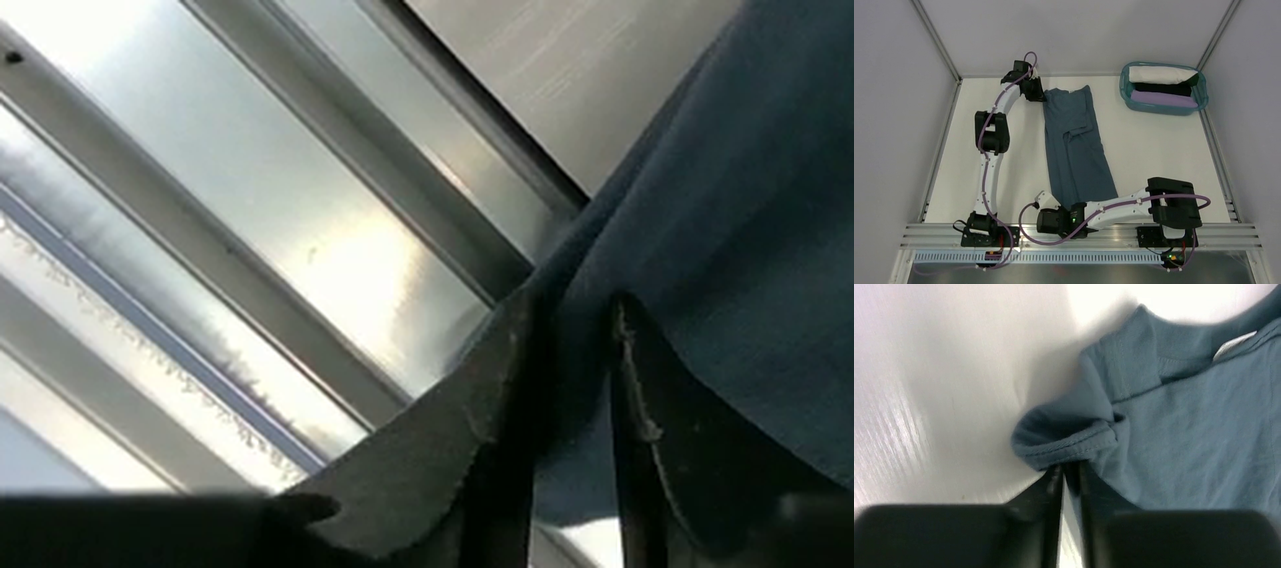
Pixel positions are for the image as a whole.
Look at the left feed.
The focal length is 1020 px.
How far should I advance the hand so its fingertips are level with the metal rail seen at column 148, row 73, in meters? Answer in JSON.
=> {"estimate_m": 0.022}
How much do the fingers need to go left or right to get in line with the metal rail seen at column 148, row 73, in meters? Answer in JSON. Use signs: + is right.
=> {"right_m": -0.058}
